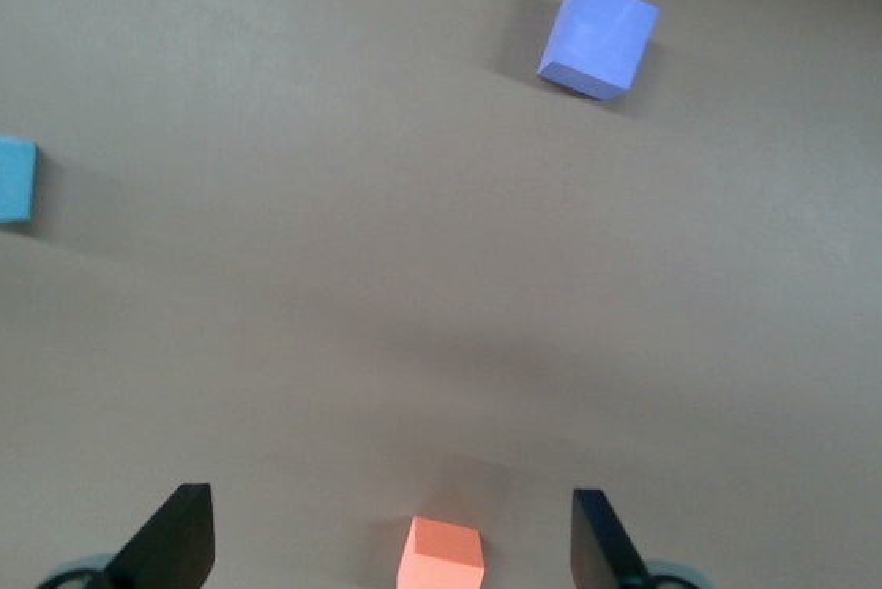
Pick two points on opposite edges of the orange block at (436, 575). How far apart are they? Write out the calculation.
Actual size ≈ 6.8 cm
Endpoints: (399, 566), (479, 586)
Apparent size = √((479 - 399)² + (586 - 566)²) = 82 px
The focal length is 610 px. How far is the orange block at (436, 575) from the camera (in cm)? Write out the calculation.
Distance = focal length × actual size / apparent size = 610 × 6.8 / 82 = 50.6 cm
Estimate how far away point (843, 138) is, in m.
0.502
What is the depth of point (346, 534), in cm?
54.3
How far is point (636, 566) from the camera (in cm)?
11.4
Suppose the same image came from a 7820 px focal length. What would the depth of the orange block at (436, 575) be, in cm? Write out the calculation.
Distance = focal length × actual size / apparent size = 7820 × 6.8 / 82 = 648.5 cm
